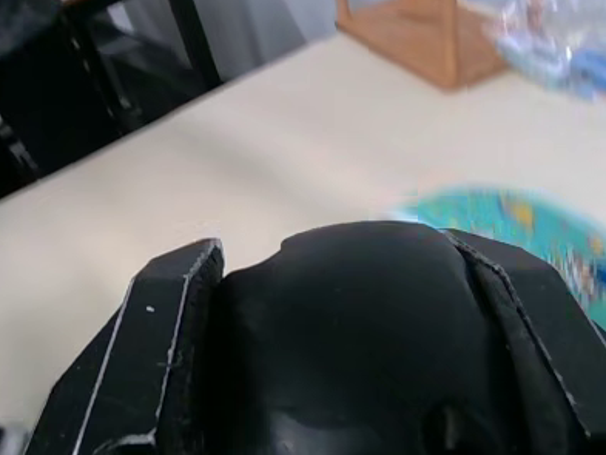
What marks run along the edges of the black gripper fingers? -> Pale, worn-looking lines
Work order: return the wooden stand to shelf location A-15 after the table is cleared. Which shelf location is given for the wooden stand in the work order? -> A-15
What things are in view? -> Black gripper, pale table, teal patterned round item, wooden object, clear plastic, dark furniture
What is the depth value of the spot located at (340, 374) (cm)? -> about 6.9 centimeters
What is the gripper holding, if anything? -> Nothing that can be seen
